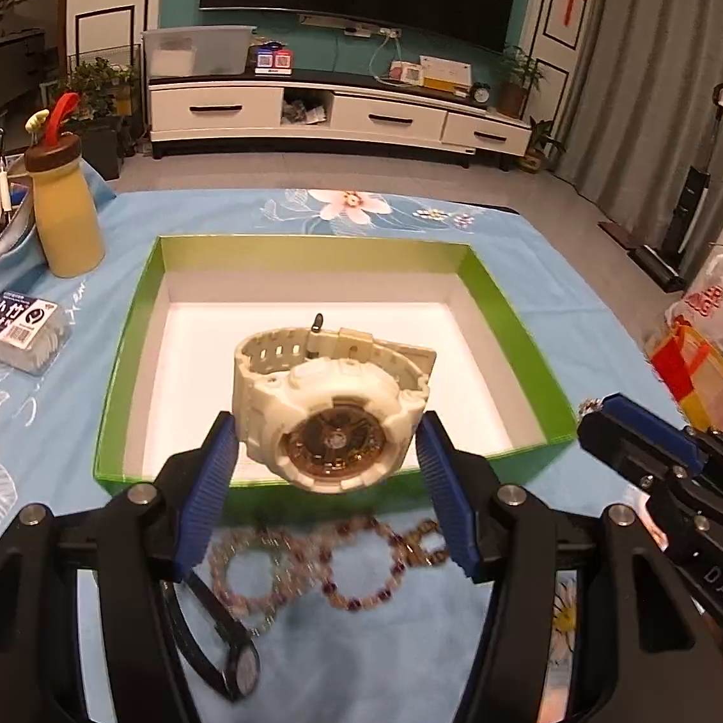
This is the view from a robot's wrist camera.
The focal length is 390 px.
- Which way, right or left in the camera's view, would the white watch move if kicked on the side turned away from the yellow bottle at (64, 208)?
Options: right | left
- left
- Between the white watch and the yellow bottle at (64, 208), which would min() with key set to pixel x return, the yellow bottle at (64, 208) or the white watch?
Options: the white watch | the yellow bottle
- the yellow bottle
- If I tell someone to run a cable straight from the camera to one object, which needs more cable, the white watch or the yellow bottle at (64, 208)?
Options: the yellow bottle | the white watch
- the yellow bottle
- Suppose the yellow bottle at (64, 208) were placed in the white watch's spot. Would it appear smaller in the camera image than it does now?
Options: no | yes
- no
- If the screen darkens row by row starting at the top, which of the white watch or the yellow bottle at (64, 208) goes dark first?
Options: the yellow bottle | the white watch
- the yellow bottle
